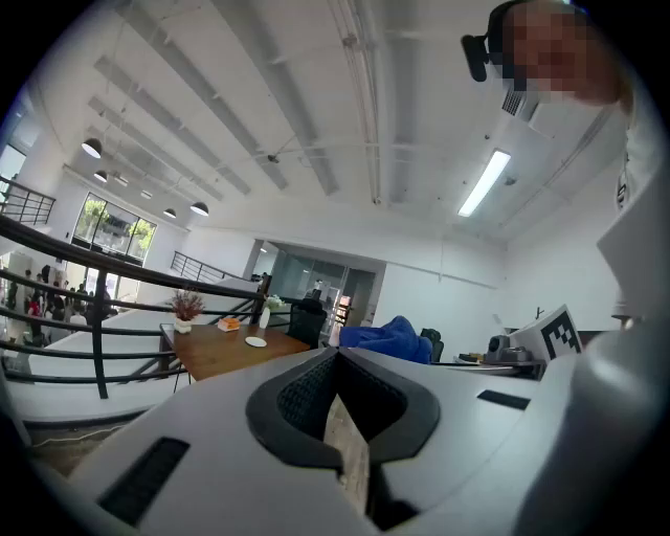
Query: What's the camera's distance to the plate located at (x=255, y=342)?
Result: 101 cm.
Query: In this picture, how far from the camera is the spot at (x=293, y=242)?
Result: 364 cm.
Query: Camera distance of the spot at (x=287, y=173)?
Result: 349 cm.
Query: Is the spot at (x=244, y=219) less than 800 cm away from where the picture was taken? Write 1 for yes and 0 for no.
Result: 1
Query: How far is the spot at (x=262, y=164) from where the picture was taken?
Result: 308 cm.
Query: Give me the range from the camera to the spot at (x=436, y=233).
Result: 280 cm.
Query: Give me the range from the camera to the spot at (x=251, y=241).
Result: 410 cm.
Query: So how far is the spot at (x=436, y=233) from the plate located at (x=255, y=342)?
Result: 339 cm.
